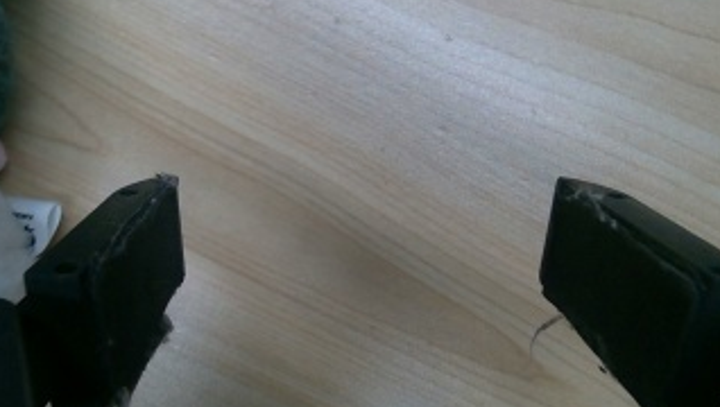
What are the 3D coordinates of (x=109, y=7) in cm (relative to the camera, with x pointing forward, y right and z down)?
(13.1, -7.0, -5.5)

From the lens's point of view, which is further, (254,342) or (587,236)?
(254,342)

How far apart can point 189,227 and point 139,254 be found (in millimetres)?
62

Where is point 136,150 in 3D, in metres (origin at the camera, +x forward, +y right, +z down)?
(0.133, -0.063, -0.015)

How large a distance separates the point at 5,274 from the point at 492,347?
12.7cm

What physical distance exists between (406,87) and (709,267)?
0.093 meters

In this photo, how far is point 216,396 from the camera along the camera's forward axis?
13.8 centimetres

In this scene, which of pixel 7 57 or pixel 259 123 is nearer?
pixel 7 57

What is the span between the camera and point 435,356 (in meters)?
0.148

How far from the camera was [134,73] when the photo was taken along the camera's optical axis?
13.2 cm

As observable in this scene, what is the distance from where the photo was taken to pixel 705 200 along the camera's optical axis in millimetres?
161

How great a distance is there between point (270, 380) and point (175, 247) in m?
0.066

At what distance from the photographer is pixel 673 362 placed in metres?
0.071

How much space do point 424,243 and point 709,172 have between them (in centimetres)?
9.3

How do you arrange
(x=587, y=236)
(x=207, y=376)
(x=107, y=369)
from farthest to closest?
(x=207, y=376), (x=587, y=236), (x=107, y=369)

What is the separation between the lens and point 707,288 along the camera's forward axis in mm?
67

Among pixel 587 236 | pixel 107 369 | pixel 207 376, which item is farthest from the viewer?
pixel 207 376

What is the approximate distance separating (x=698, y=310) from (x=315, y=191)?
9.5 centimetres

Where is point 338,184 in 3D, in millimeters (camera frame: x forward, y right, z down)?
(142, -7, -6)

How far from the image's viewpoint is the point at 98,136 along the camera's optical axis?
0.431 ft

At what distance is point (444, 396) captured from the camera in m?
0.149

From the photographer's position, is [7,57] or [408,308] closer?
[7,57]

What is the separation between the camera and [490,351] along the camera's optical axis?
151mm
